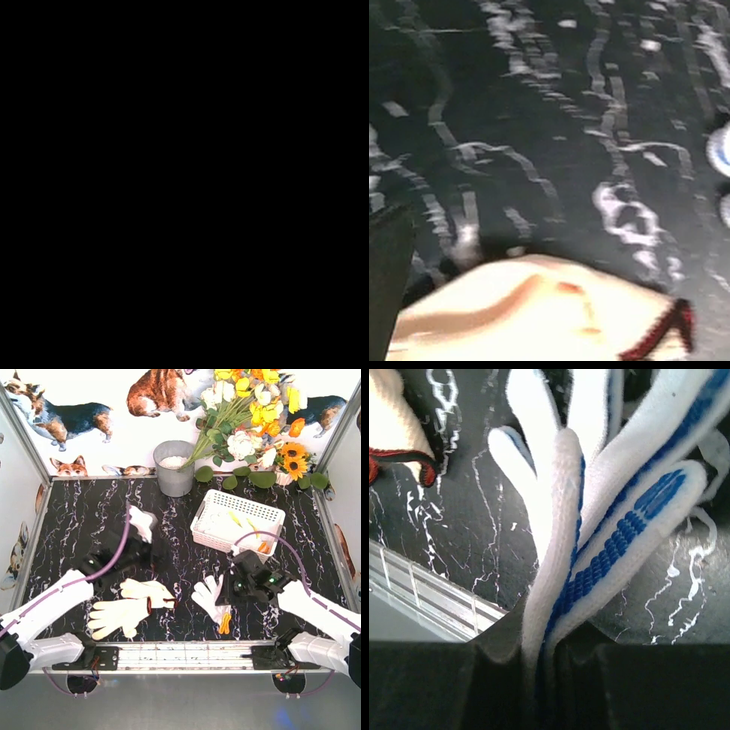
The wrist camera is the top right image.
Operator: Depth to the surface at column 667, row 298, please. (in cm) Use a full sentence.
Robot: The depth of the surface at column 667, row 298 is 30.4 centimeters.
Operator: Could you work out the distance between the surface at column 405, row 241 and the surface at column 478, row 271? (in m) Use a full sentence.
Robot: The Euclidean distance from the surface at column 405, row 241 to the surface at column 478, row 271 measures 0.145 meters.
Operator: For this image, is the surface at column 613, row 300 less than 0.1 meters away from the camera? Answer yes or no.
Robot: no
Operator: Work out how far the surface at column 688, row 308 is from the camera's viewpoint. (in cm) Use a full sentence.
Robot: The range from the camera to the surface at column 688, row 308 is 31.0 centimeters.
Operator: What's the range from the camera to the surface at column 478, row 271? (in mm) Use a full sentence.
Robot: In camera coordinates, the surface at column 478, row 271 has a depth of 291 millimeters.
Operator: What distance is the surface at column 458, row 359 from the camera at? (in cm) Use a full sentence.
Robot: The surface at column 458, row 359 appears at a camera distance of 27.7 centimeters.
